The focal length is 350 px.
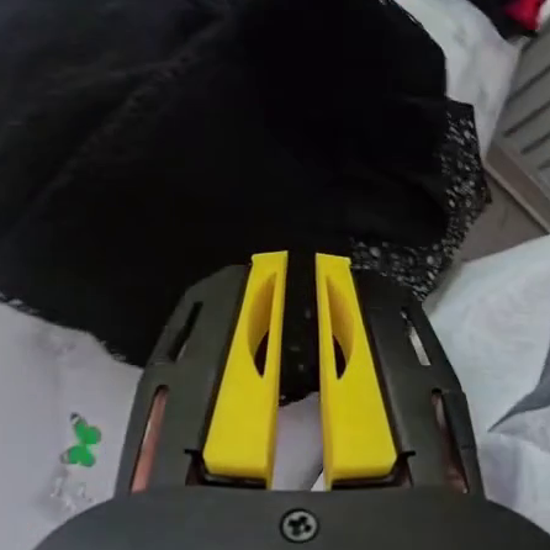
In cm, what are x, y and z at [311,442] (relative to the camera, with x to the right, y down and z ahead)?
(2.5, 12.6, 24.4)

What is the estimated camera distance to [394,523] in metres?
0.046

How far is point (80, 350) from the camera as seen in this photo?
0.731 feet

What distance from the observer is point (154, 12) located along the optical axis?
0.254 m

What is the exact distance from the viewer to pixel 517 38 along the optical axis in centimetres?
40.6

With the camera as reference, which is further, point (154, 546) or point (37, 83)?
point (37, 83)

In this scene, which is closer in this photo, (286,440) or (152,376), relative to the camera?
(152,376)

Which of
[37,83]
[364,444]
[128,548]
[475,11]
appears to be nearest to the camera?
[128,548]

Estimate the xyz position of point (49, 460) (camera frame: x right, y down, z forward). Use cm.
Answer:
(-16.2, 13.2, 19.8)

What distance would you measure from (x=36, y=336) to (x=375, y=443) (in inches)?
9.69

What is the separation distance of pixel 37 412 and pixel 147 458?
0.208m

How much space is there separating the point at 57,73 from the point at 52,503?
1.122 feet

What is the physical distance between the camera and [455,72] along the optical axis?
35.5cm

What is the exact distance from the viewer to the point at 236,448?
0.215ft

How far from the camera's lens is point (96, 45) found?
0.245 meters

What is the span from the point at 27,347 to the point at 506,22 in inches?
29.19

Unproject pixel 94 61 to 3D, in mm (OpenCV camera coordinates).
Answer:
(-160, -180, 243)

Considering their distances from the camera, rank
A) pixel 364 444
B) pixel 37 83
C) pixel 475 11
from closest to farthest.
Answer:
pixel 364 444 → pixel 37 83 → pixel 475 11

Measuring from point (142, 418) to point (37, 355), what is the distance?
0.202 m

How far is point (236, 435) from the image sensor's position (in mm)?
68

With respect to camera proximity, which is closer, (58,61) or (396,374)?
(396,374)

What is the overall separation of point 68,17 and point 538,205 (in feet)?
5.216

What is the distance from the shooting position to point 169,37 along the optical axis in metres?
0.252
